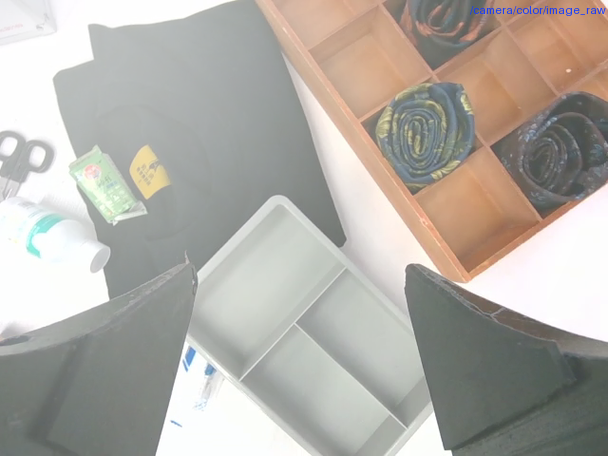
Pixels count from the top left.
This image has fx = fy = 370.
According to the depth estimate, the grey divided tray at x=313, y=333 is 14 in from the camera.
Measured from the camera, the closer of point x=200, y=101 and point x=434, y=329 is point x=434, y=329.
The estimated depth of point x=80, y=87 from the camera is 14 in.
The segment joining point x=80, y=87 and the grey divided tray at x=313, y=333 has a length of 13 in.
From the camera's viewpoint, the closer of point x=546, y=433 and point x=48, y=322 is point x=546, y=433.
